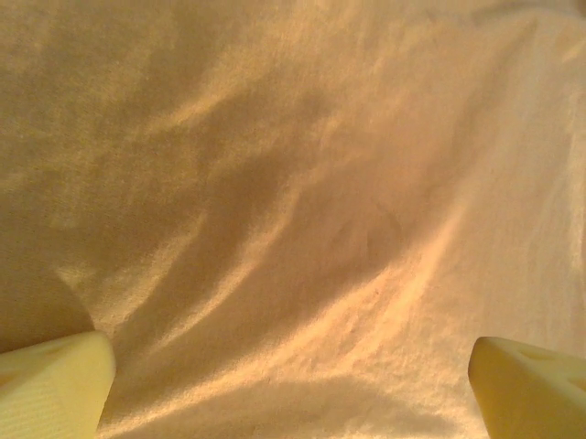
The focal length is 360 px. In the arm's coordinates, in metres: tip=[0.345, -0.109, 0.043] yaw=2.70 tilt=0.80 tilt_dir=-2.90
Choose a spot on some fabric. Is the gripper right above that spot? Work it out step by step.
Fabric: at (294, 198)
Going straight down, the gripper lands at: (231, 328)
Offset right in the picture ≈ 0.026 m
Offset up in the picture ≈ 0.043 m
Picture right, in the arm's axes = (cos(yaw), sin(yaw)) = (cos(2.70), sin(2.70)) = (-0.904, 0.427)
Picture up, in the arm's axes = (-sin(yaw), cos(yaw)) = (-0.427, -0.904)
Move = offset right * picture right + offset up * picture up = 0.026 * (-0.904, 0.427) + 0.043 * (-0.427, -0.904) = (-0.042, -0.028) m
Goal = tip + move = (0.345, -0.109) + (-0.042, -0.028) = (0.303, -0.137) m
Distance to move = sqrt((-0.042)^2 + (-0.028)^2) = 0.050 m
Lined up (within 0.02 m)? 0.050 >= 0.02, so no
